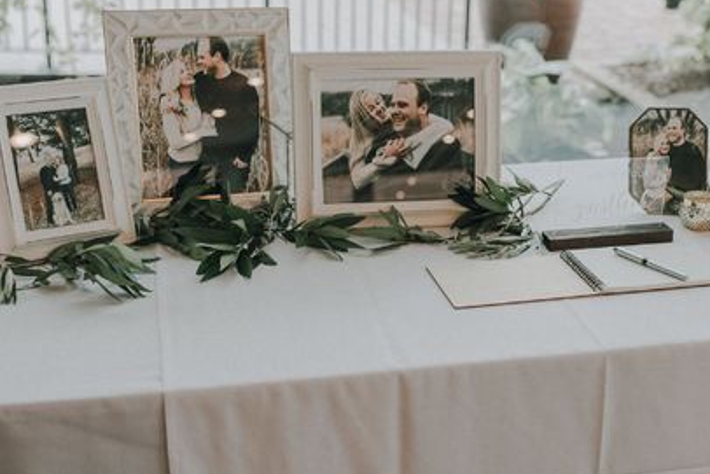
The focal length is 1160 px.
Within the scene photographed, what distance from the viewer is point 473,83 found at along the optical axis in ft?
5.66

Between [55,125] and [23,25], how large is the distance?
645 millimetres

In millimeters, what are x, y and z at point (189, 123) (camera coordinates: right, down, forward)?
(-238, -165, 1710)

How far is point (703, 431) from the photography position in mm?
1457

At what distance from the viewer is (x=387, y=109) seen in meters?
1.71

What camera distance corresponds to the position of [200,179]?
172 cm

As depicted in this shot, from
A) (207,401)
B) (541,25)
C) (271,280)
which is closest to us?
(207,401)

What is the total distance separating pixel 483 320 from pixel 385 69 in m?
0.44

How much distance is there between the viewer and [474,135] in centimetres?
174

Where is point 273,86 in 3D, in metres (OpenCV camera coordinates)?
(-0.12, -0.22, 1.72)

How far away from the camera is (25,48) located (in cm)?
217

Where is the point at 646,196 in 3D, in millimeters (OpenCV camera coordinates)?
(460, -64, 1812)

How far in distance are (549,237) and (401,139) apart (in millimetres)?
263

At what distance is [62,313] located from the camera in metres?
1.47

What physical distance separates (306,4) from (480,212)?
35.3 inches

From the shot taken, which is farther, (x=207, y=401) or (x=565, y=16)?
(x=565, y=16)

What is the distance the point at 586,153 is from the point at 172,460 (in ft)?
4.57

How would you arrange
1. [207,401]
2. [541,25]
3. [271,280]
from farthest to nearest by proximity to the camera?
[541,25] → [271,280] → [207,401]

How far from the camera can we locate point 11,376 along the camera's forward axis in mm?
1320

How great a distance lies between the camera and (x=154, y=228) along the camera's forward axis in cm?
167

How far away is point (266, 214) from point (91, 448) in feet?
1.69

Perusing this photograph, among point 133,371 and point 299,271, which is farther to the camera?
point 299,271

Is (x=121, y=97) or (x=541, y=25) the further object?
(x=541, y=25)
